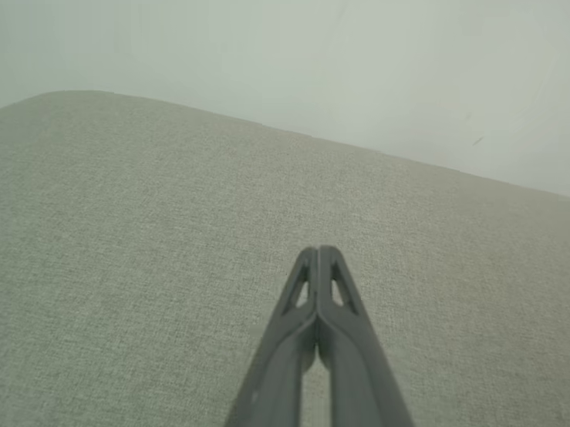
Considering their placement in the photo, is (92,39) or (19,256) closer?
(19,256)

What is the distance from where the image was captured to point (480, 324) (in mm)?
233

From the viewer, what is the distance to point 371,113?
2.002 feet

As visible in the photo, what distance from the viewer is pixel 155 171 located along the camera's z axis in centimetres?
32.1

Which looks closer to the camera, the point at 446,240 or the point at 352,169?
the point at 446,240

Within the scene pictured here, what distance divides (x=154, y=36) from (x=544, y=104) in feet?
2.012

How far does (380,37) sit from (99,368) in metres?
0.552

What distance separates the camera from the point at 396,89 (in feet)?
1.925

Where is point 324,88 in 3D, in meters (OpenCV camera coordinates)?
(0.063, -0.197, 0.598)

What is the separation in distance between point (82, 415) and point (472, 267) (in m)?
0.271

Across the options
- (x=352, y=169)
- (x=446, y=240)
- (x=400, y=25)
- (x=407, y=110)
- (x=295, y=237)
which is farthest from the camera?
(x=407, y=110)

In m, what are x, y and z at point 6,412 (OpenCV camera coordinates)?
(-0.124, 0.088, 0.161)

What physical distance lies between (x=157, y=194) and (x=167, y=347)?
0.444ft

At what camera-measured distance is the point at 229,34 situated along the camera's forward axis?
22.75 inches

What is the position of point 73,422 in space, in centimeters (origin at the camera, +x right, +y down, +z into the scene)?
(-9.5, 9.4, 16.2)

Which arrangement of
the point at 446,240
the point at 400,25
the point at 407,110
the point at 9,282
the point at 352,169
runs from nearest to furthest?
the point at 9,282 → the point at 446,240 → the point at 352,169 → the point at 400,25 → the point at 407,110

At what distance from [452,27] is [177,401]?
1.931 ft

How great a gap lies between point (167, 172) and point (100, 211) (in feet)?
0.228

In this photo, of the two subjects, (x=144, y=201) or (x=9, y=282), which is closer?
(x=9, y=282)

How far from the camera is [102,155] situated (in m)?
0.335

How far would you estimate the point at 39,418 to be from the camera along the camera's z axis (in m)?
0.161

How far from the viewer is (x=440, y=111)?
595 millimetres

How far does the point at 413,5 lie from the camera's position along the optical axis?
1.740 feet
